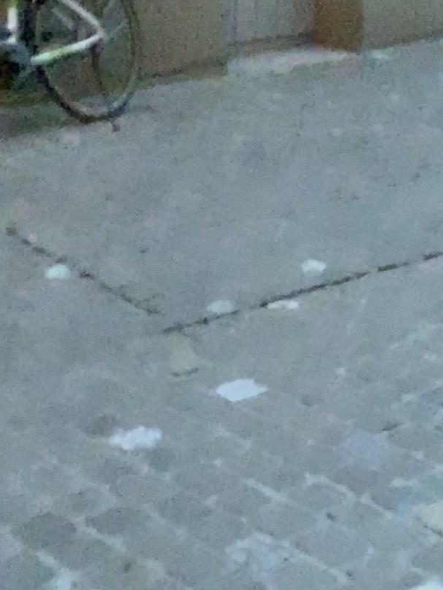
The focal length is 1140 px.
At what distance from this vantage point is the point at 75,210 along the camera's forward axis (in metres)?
3.85

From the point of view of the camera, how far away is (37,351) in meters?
2.84

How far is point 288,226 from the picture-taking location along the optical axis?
12.6 ft

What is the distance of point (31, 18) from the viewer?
4834 millimetres

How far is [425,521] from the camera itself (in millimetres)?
2080

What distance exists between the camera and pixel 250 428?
2.45 metres

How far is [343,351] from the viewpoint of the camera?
287cm

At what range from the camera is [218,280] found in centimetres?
334

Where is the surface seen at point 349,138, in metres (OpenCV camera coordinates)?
(0.55, -0.68, 4.94)

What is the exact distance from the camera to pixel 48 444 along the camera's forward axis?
2377 mm
